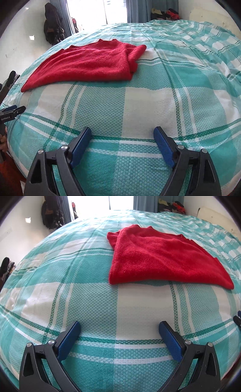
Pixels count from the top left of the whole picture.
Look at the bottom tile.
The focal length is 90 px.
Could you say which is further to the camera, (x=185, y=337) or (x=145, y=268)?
(x=145, y=268)

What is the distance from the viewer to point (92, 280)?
12.0 cm

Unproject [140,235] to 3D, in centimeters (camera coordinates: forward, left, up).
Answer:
(20.4, -5.7, 15.9)

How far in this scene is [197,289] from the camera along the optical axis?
11.4cm

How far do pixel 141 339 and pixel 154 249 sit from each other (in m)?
0.143

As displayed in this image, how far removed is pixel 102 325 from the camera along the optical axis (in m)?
0.089

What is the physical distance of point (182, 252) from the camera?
14.3cm

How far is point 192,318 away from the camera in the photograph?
9.1cm

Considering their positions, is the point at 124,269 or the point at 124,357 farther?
the point at 124,269

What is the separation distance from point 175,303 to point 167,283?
0.031 metres

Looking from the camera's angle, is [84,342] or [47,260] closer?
[84,342]

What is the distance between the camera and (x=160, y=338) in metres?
0.081

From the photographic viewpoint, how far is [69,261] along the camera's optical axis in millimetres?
160

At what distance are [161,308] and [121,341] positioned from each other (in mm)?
57

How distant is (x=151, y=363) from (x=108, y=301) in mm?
80

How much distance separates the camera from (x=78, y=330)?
8.5 cm

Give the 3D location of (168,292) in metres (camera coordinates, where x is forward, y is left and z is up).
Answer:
(0.111, -0.066, 0.005)
